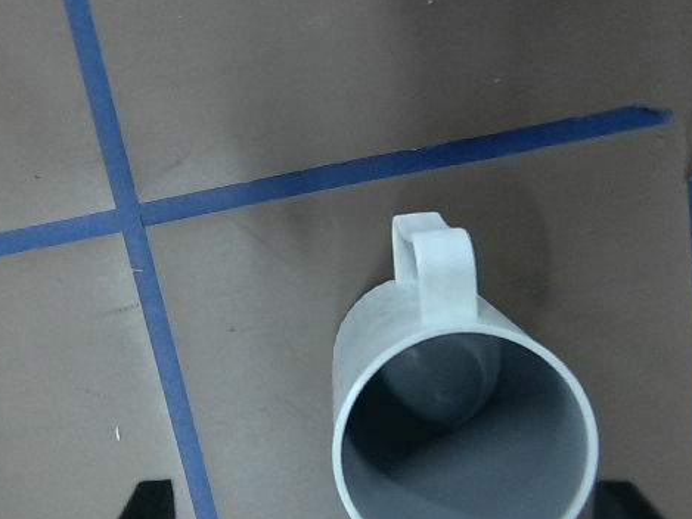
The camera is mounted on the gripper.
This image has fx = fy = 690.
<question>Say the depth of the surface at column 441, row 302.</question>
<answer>I'd say 213 mm.</answer>
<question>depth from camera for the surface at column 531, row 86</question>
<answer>About 284 mm from the camera.</answer>
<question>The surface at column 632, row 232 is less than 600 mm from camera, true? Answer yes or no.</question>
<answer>Yes.</answer>
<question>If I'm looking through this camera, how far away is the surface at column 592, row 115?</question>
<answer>Estimated at 288 mm.</answer>
